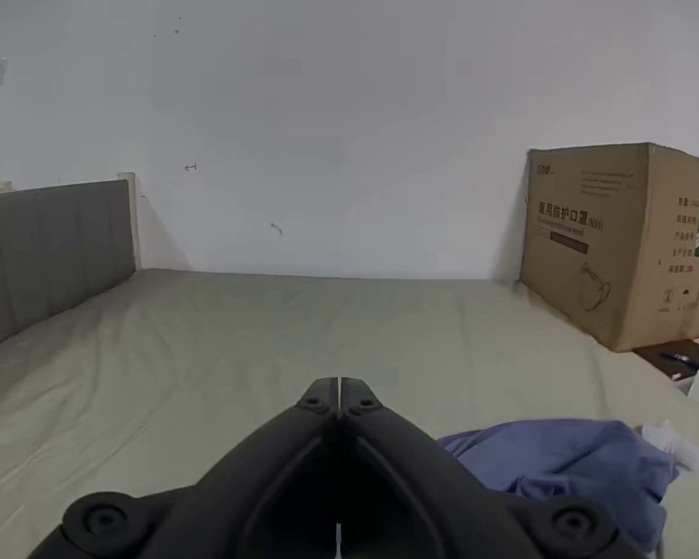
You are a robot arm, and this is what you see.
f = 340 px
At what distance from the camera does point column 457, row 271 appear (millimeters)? 1241
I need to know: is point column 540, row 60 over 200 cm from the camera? No.
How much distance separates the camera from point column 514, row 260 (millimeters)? 1226
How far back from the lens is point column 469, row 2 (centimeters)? 92.3
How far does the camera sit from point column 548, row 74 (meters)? 0.997
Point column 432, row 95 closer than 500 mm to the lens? No.
